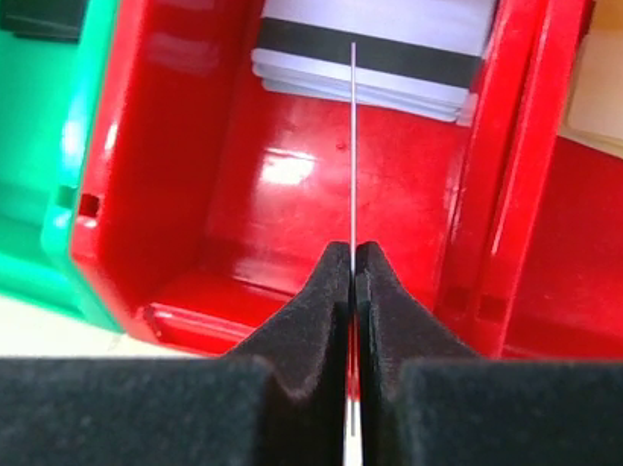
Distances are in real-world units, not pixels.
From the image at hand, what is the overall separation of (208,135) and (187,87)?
2.9cm

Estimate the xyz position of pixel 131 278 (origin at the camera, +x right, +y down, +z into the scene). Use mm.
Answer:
(-61, 15, 209)

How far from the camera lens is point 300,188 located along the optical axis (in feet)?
0.804

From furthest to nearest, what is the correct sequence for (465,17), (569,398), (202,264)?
(202,264) > (465,17) > (569,398)

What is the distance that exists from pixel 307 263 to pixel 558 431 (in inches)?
8.54

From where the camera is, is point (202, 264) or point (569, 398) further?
point (202, 264)

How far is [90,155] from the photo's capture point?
182 millimetres

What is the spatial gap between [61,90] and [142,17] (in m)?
0.112

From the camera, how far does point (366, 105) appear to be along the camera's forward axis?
0.234 metres

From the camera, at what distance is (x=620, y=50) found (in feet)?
0.673

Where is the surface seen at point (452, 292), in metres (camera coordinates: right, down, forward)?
(0.038, 0.016, 0.161)

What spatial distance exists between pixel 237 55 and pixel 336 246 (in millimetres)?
128

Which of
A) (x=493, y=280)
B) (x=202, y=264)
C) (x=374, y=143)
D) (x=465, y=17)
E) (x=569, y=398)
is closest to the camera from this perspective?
(x=569, y=398)

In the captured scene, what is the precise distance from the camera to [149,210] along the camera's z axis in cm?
20.7

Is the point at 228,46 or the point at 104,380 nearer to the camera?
the point at 104,380

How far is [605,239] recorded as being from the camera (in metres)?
0.219

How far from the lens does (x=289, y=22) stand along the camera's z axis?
0.226 m

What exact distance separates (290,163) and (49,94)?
11.7 cm

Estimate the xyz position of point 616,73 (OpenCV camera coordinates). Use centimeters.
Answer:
(11.1, -5.8, 20.6)

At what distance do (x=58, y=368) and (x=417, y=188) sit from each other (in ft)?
0.678

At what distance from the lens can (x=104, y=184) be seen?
0.182 m

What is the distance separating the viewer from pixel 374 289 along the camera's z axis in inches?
4.27

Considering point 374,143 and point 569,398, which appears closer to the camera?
point 569,398
